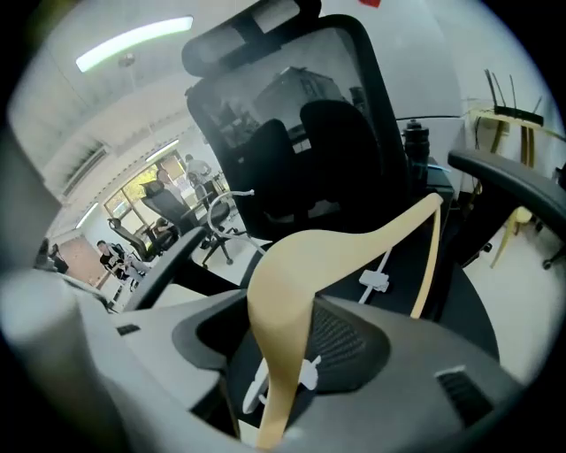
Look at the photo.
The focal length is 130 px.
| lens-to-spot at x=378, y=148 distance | 23 cm |
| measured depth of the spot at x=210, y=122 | 30 cm |
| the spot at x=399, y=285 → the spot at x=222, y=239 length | 161 cm |
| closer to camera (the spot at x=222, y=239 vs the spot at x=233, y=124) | The spot at x=233, y=124 |
